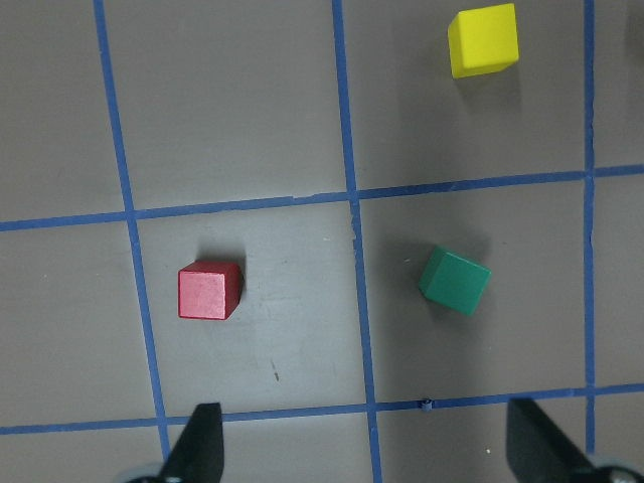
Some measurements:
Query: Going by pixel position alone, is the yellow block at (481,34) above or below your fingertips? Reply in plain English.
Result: In the photo, the yellow block at (481,34) is above the fingertips.
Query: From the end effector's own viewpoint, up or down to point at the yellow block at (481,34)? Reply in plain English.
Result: Shift up.
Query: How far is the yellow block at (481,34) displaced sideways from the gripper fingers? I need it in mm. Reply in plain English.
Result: Approximately 124 millimetres to the right.
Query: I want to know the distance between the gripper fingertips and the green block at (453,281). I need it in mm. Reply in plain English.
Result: roughly 305 millimetres
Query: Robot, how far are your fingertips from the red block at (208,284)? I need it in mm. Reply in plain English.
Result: About 321 millimetres straight-line.
